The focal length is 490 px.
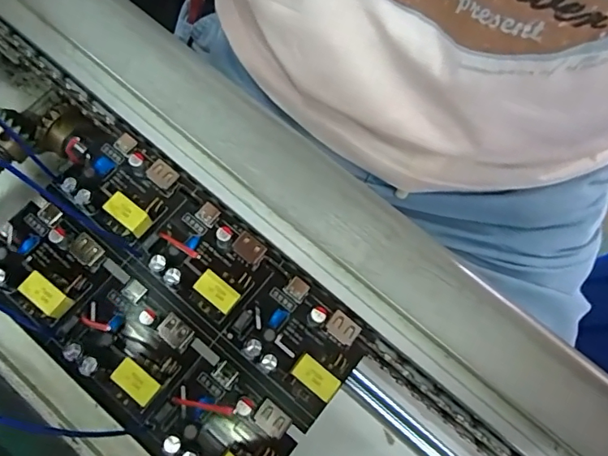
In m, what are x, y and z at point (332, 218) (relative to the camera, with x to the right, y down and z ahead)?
(0.012, -0.004, 0.213)

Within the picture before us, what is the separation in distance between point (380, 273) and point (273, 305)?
48mm

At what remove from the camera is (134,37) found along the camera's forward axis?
227 mm

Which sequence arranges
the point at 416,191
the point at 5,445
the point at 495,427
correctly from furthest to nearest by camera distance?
the point at 416,191 > the point at 495,427 > the point at 5,445

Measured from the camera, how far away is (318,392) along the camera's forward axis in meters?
0.194

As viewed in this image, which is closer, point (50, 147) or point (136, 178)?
point (136, 178)

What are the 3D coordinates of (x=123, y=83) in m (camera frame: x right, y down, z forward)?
(-0.085, -0.068, 0.223)

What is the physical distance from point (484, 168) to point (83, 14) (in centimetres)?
25.0

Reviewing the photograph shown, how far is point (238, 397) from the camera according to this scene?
20.2 centimetres

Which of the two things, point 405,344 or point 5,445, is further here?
point 405,344

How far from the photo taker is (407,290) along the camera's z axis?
207 mm

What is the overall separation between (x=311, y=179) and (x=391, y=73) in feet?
0.302

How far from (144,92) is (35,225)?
77 mm

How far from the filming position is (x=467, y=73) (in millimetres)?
239

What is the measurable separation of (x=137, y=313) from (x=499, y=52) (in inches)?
7.56

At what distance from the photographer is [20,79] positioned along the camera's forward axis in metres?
0.336

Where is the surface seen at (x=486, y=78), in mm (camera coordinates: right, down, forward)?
(85, -70, 236)

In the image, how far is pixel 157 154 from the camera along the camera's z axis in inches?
8.99

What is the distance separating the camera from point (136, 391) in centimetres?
18.3

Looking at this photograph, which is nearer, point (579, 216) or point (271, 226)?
point (271, 226)

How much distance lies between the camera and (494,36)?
215mm

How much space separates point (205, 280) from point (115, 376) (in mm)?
50

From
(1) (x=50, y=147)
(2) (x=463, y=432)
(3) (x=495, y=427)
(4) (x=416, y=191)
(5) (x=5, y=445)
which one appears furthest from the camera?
(4) (x=416, y=191)
